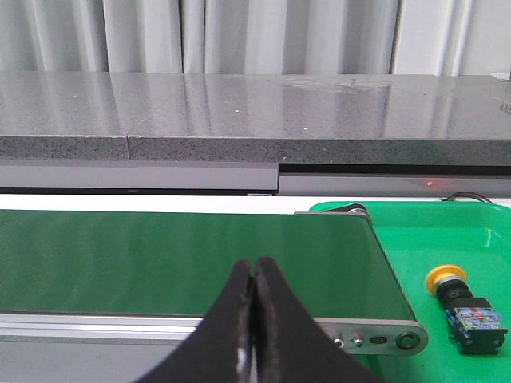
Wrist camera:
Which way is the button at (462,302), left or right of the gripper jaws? right
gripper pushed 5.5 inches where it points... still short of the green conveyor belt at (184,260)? yep
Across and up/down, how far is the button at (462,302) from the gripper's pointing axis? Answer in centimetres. 17.8 centimetres to the right; 14.8 centimetres down
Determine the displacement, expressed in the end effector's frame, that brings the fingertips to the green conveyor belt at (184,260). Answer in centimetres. 6.3 centimetres to the left; 11.0 centimetres down; 19.3 centimetres forward
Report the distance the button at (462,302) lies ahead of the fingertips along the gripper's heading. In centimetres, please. 19.0 centimetres
